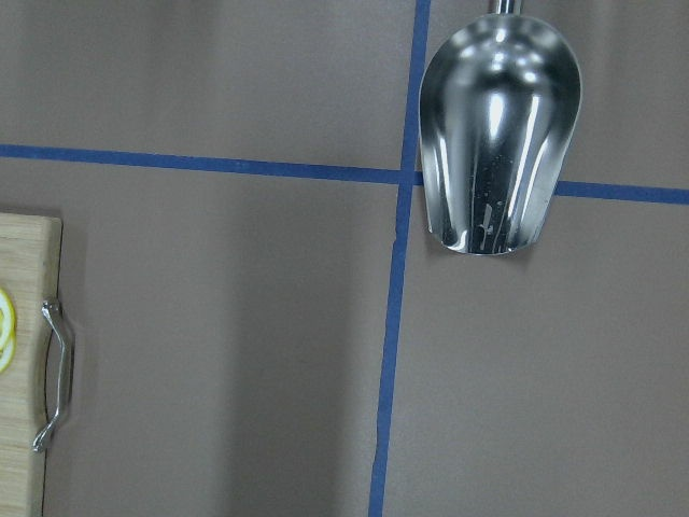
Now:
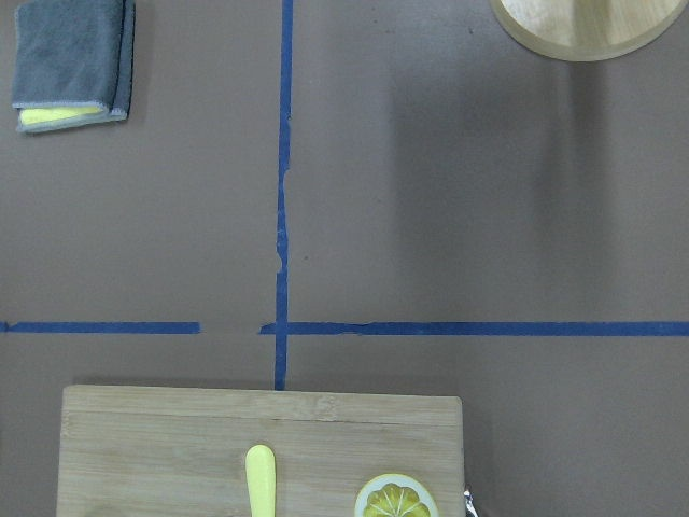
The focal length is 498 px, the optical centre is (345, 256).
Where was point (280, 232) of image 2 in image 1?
out of view
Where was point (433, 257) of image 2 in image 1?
[52, 83]
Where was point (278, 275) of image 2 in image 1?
out of view
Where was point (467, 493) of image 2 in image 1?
[46, 302]
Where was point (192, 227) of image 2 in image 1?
out of view
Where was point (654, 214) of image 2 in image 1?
[248, 55]
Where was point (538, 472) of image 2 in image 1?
[120, 290]
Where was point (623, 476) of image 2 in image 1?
[189, 297]
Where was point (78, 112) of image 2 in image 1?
out of view
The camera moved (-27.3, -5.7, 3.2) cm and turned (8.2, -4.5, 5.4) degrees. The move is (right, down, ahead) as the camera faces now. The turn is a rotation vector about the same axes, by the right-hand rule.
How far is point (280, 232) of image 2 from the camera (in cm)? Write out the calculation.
In image 1: out of view, so can't triangulate
Estimated depth ≈ 41.4 cm
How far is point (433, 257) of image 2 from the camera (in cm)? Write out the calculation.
In image 1: (52, 83)
Lens distortion: small
Corrected for the turn = (52, 83) rotated by (-8.2, 4.5, -5.4) degrees = (101, 189)
Shift in x = 101 − 433 = -332 px
Pixels from centre = 101 − 345 = -244 px
Depth = (focal length × move right − pixels from centre × move ahead) ÷ shift = (498 × (-27.3) − (-244) × 3.2) ÷ (-332) = (-13595.4 − (-780.8)) ÷ (-332) = -12814.6 ÷ (-332) = 38.6 cm
